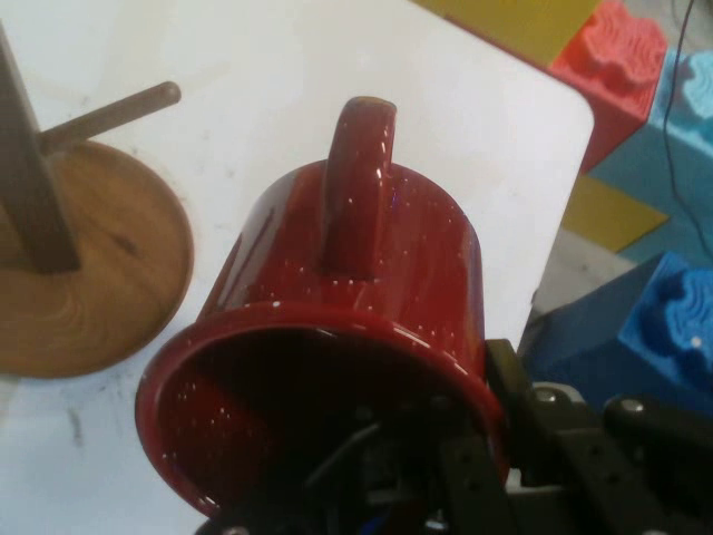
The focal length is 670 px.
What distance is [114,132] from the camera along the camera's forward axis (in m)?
0.433

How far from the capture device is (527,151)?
1.669 ft

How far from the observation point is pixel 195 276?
41.0 centimetres

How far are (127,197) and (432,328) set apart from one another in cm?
31.5

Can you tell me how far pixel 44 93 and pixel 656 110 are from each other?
695mm

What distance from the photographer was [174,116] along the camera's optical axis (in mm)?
446

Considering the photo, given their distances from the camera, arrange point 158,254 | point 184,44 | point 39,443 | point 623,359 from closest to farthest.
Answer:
1. point 39,443
2. point 158,254
3. point 184,44
4. point 623,359

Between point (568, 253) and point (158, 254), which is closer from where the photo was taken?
point (158, 254)

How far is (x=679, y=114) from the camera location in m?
0.828

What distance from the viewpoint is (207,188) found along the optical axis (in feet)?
1.423

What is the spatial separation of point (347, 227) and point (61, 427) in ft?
0.937

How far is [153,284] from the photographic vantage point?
39.4cm

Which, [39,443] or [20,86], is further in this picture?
[39,443]

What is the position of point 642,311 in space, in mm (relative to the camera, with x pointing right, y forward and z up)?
(333, 796, -53)

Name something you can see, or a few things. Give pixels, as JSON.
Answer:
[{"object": "red mug", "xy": [357, 334]}]

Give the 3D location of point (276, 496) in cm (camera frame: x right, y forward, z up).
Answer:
(-1.3, 11.3, -3.9)

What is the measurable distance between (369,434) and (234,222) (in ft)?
1.040

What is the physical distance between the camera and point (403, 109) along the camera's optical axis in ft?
1.620
